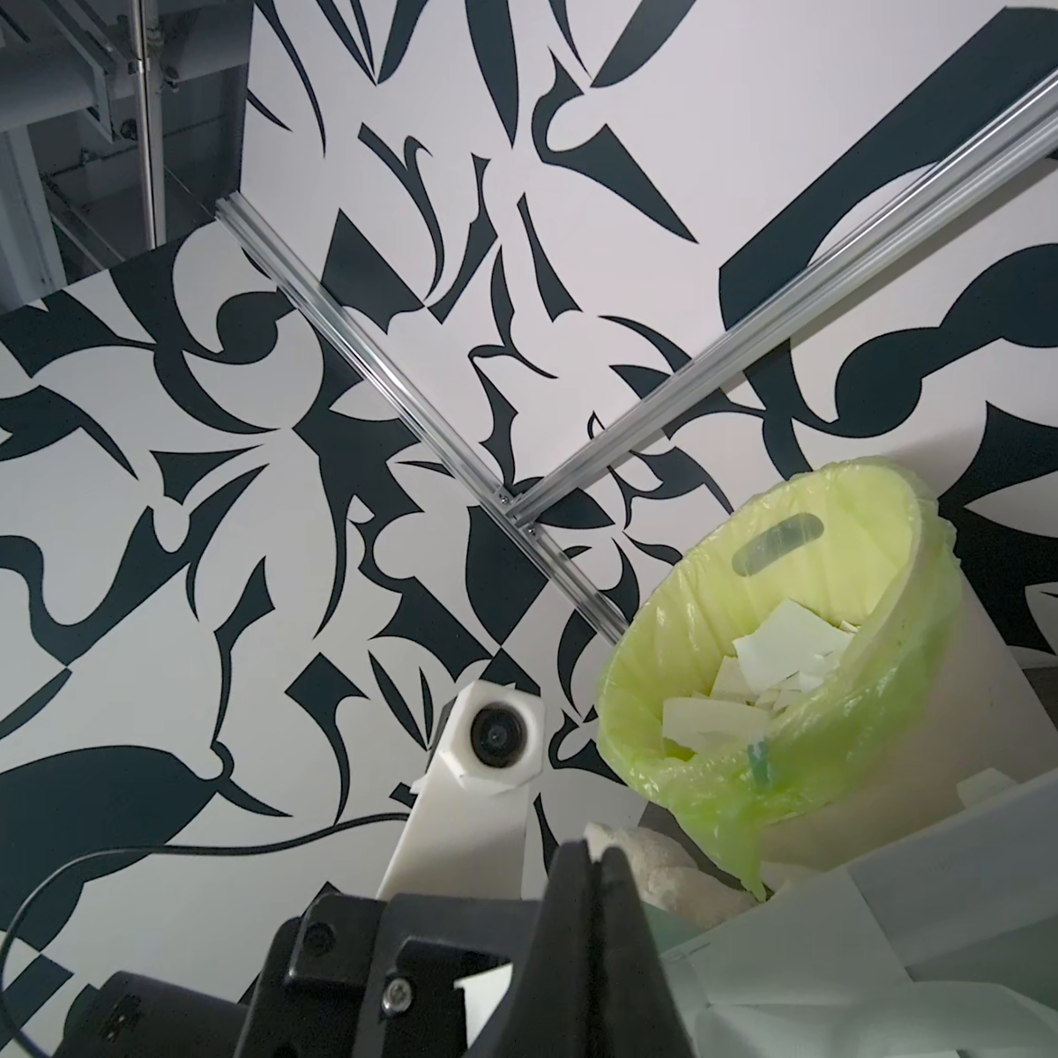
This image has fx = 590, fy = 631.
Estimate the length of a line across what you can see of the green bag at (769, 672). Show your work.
Physical size ≈ 22.9 cm
Edge pixels: (654, 801), (930, 493)
Size in pixels = √((930 - 654)² + (801 - 493)²) = 414 px
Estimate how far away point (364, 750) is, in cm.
71.1
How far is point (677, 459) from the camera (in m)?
0.676
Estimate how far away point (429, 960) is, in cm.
15.0
